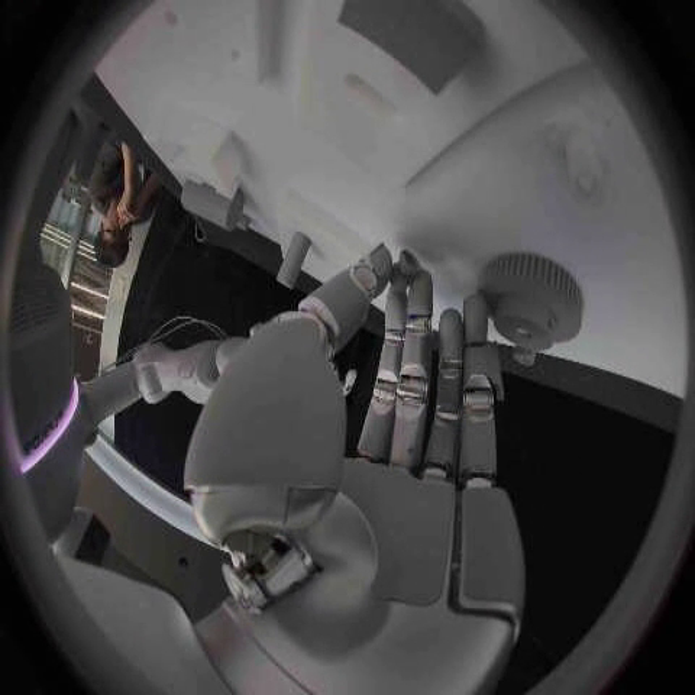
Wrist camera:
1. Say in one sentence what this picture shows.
It shows a wide-angle view of a grey robotic hand reaching toward a pale surface with several grey objects on it.
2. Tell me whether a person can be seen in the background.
Yes, a person can be seen in the background.
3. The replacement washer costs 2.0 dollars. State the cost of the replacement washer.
The replacement washer costs 2.0 dollars.
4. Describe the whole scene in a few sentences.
A grey robotic hand with jointed fingers reaches toward a pale surface holding a ridged round part and some small grey pieces. Part of a robot's body with a glowing purple strip is at the left. A person is visible in the background at the upper left, and the view is circular with dark edges.
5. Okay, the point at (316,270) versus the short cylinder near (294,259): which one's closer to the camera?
The short cylinder near (294,259).
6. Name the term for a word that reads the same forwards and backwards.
A word that reads the same forwards and backwards is called a palindrome.
